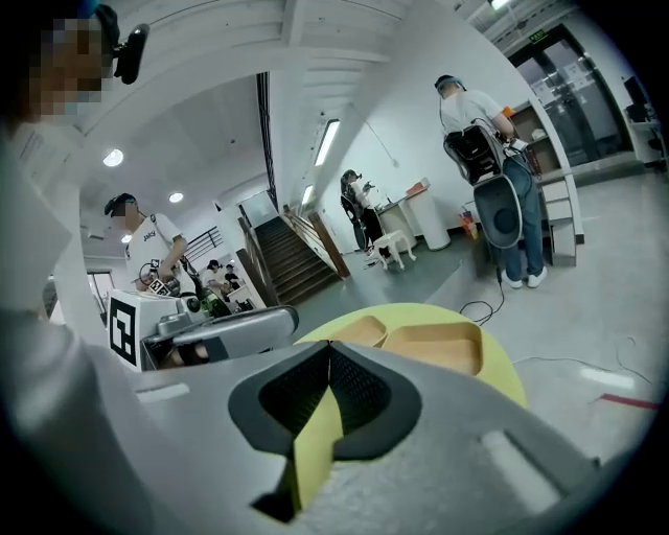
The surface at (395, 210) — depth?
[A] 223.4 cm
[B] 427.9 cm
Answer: A
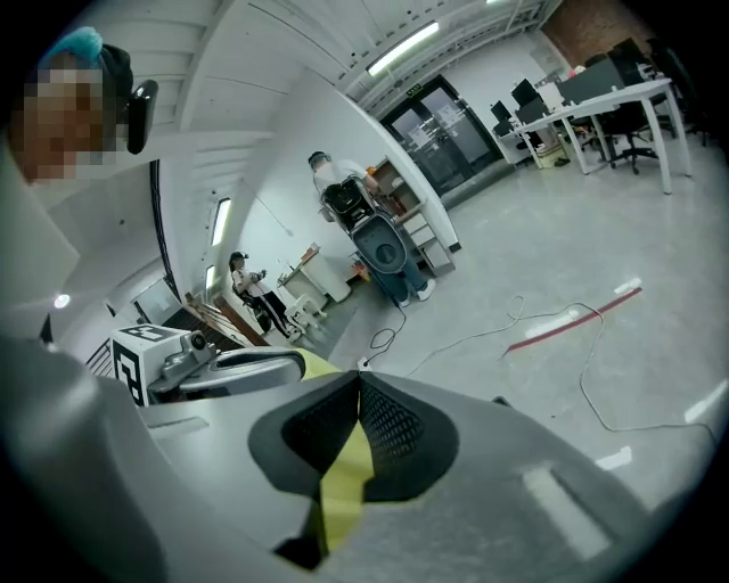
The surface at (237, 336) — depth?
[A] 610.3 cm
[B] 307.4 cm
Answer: B
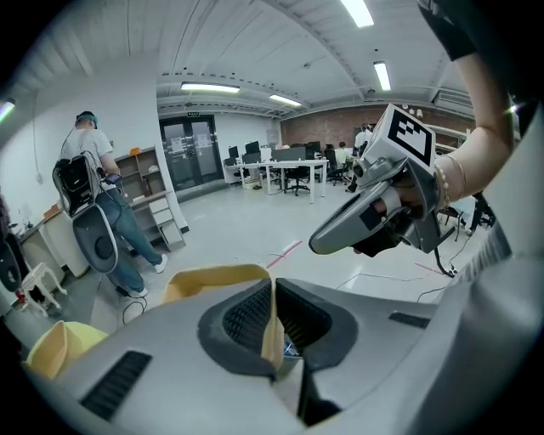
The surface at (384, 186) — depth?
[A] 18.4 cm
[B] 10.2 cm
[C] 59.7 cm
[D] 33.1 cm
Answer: B
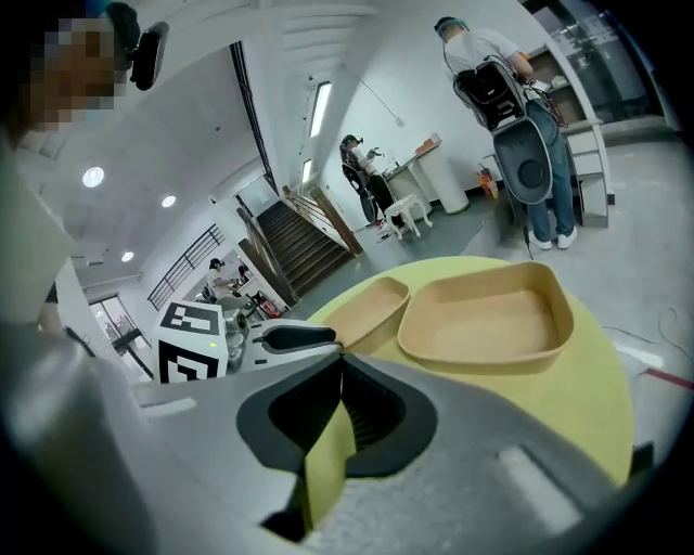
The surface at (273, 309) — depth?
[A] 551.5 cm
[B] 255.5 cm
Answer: B
